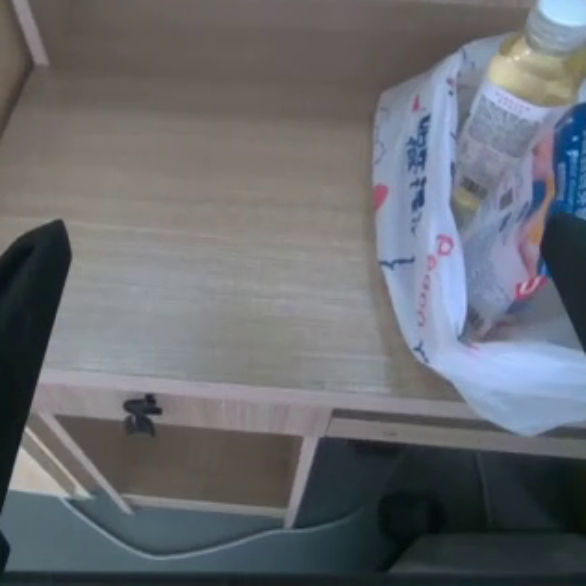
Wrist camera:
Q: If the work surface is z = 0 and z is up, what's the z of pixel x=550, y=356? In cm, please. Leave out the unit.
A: 8.4
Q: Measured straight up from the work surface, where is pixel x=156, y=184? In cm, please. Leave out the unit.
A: 0.0
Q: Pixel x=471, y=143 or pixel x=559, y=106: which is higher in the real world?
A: pixel x=559, y=106
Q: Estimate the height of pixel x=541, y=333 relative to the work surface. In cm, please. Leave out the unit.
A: 8.5
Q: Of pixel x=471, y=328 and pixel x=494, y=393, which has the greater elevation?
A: pixel x=471, y=328
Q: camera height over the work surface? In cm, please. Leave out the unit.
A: 41.5
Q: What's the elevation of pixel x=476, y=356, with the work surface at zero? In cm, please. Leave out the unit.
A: 7.7
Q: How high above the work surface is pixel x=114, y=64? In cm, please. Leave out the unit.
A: 0.0
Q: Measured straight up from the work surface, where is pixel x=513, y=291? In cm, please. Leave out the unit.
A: 9.0
